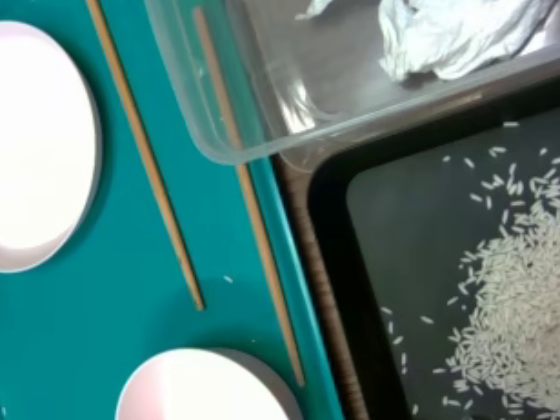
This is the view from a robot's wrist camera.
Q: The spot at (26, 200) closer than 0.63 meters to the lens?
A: Yes
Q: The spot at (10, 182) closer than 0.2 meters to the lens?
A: No
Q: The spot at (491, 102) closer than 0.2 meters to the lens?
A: No
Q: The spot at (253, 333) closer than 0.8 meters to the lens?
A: Yes
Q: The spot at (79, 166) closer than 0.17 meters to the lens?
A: No
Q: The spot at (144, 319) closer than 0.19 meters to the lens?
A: No
